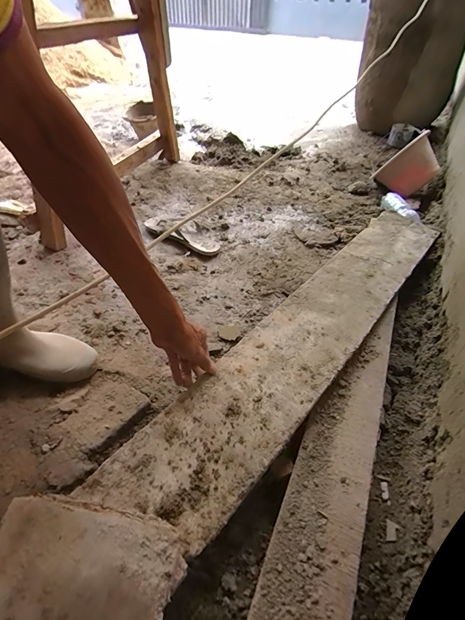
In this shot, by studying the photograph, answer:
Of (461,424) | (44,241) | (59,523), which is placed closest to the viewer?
(59,523)

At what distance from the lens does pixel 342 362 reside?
2.070 feet

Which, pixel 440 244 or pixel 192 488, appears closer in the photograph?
pixel 192 488

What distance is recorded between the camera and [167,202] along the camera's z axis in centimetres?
123.7

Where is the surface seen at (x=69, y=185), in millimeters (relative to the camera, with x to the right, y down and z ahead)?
(-172, -131, 344)

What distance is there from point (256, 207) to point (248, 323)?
2.075ft

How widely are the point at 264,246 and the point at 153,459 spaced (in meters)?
0.782

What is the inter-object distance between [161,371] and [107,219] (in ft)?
1.294

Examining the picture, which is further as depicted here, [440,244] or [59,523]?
[440,244]

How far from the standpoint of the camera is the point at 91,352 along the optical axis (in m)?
0.661

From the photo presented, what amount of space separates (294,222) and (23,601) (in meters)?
1.181

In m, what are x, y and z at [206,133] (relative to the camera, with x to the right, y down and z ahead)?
(-0.165, -1.112, 2.046)

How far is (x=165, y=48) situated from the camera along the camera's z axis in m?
1.105

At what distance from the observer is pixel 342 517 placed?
1.524ft

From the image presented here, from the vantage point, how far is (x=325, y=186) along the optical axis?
1.437m

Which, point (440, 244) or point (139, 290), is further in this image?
point (440, 244)

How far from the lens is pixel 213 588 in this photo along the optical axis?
448mm

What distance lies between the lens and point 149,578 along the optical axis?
0.353 metres

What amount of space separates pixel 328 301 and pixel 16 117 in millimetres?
636

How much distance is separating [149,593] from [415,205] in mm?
1456

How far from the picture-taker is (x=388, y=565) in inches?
18.20

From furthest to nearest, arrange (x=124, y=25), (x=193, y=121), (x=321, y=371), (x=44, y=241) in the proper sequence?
(x=193, y=121) > (x=124, y=25) > (x=44, y=241) > (x=321, y=371)

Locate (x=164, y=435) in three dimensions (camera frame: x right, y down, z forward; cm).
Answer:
(-10.6, 19.4, 50.4)
